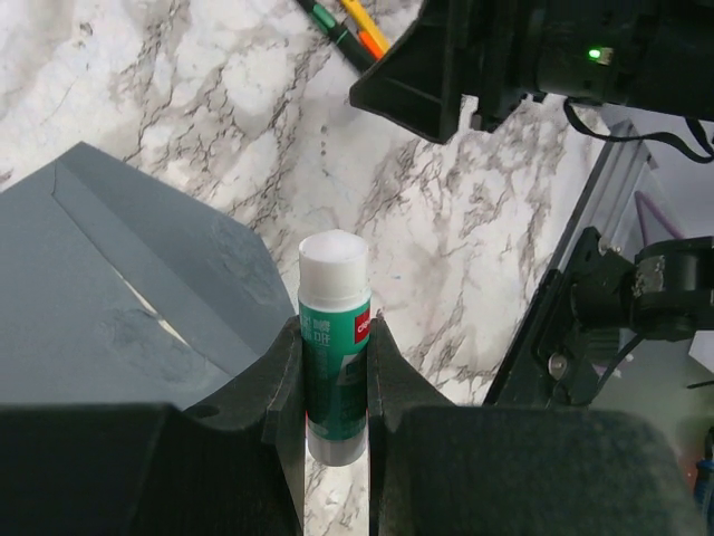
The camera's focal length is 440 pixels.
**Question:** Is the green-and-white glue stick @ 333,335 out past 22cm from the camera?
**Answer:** no

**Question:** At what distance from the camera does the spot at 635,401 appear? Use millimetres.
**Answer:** 549

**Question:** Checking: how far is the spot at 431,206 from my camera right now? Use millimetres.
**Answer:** 404

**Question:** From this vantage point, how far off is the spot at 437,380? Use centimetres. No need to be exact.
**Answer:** 38

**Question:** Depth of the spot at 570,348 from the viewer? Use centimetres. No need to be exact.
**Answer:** 47

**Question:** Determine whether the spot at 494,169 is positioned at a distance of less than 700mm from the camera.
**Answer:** yes

